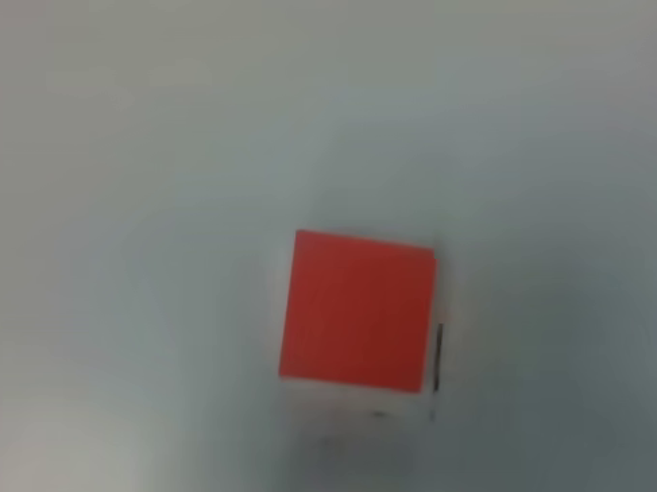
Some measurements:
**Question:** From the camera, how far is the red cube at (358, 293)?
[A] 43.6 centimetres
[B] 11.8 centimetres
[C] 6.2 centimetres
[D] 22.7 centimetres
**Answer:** [D] 22.7 centimetres

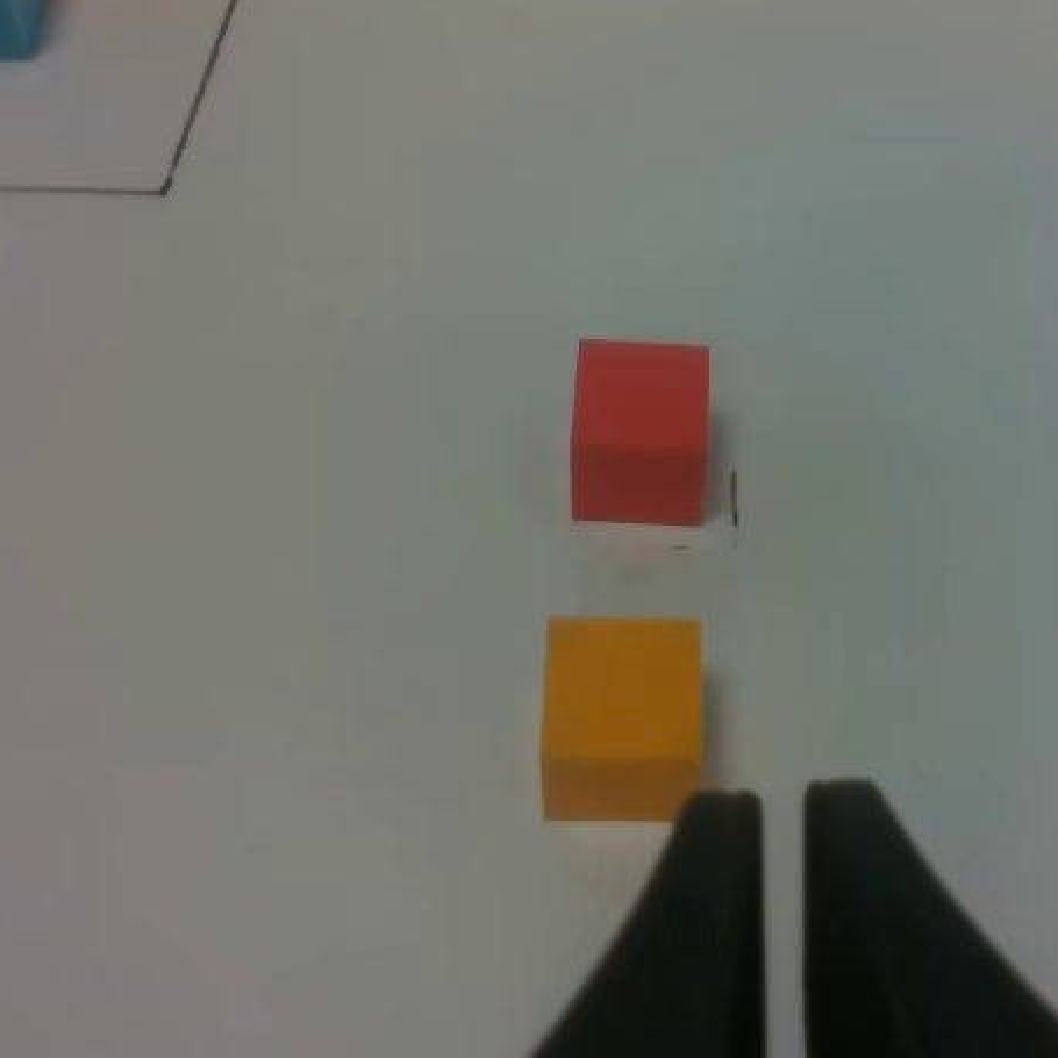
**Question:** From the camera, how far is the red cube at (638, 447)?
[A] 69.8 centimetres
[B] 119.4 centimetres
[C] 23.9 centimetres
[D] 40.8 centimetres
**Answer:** [D] 40.8 centimetres

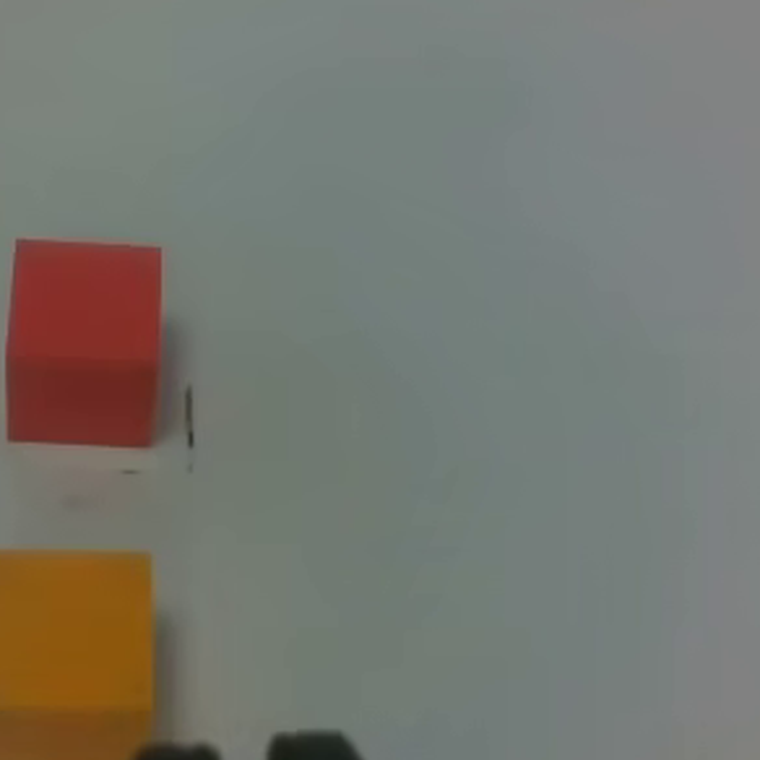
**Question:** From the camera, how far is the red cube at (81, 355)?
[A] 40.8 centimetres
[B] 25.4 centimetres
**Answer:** [A] 40.8 centimetres

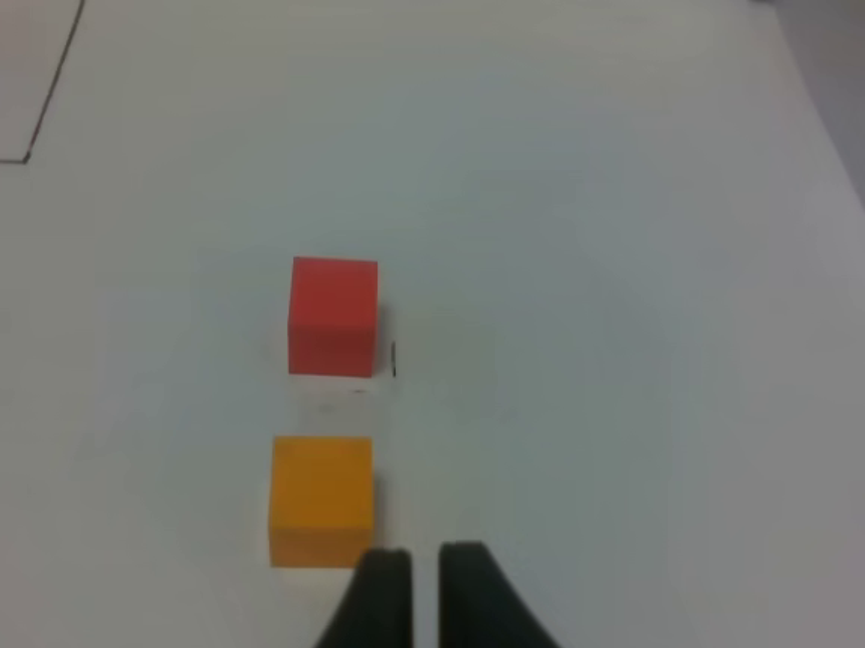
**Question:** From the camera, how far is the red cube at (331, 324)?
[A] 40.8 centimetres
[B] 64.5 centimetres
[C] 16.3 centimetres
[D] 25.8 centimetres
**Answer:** [A] 40.8 centimetres

